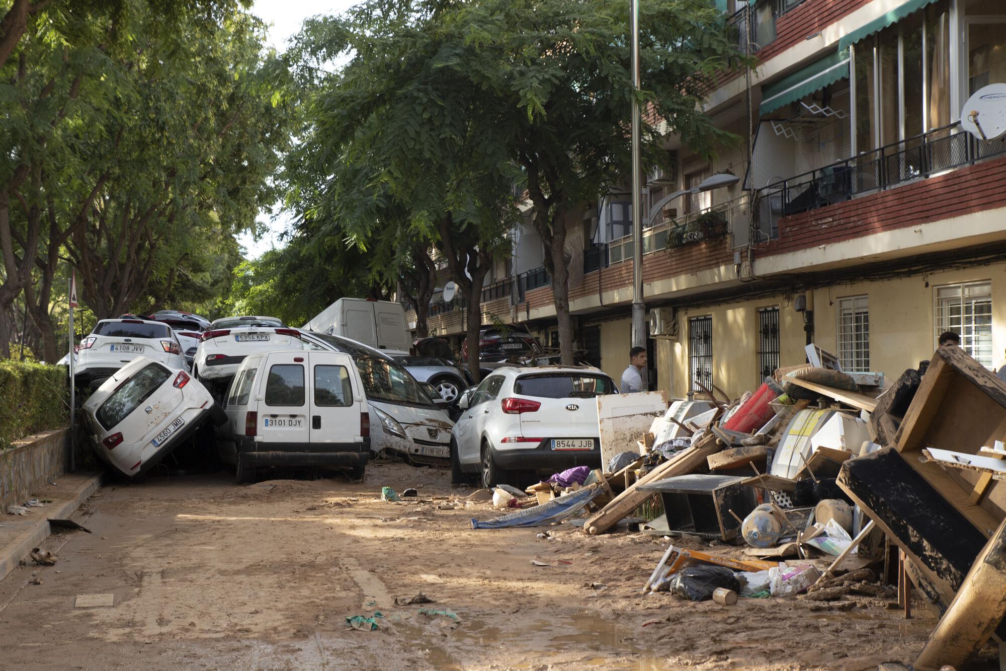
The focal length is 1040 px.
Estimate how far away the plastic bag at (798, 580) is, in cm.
691.0
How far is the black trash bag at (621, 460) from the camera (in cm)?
1158.6
